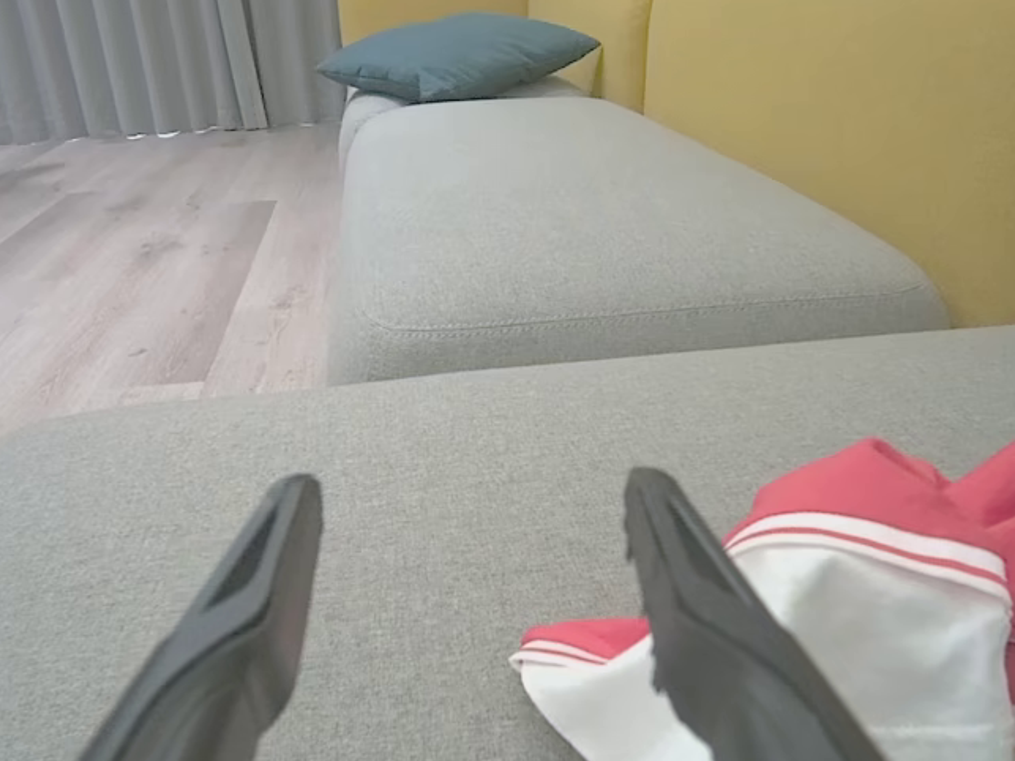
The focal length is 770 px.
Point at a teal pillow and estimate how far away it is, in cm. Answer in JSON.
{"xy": [464, 57], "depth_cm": 161.7}
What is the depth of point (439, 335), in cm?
65.0
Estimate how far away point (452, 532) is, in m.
0.334
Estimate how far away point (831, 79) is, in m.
0.915
